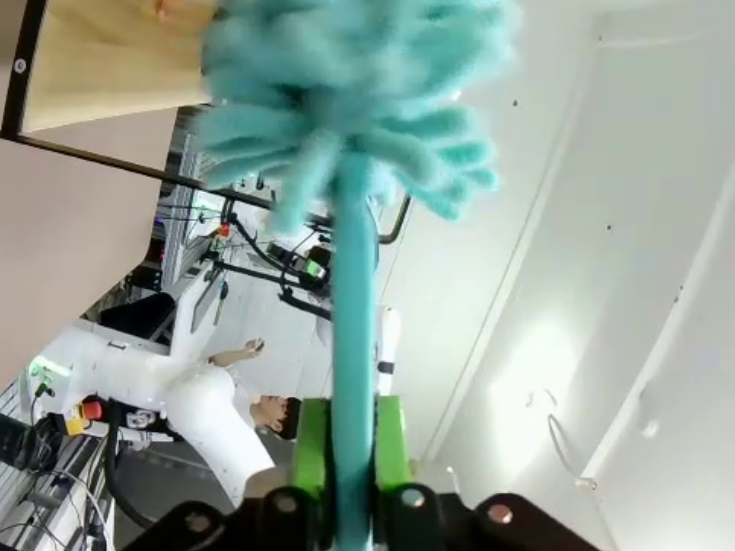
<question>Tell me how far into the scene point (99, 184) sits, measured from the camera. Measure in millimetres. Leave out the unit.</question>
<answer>734</answer>
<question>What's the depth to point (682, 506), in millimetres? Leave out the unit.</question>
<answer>1688</answer>
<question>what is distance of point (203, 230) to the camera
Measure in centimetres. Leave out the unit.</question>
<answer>206.3</answer>
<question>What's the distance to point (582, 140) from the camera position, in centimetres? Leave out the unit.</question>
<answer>332.8</answer>
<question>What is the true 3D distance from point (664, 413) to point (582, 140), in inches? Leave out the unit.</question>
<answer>77.5</answer>
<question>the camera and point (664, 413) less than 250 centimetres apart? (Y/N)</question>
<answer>Y</answer>
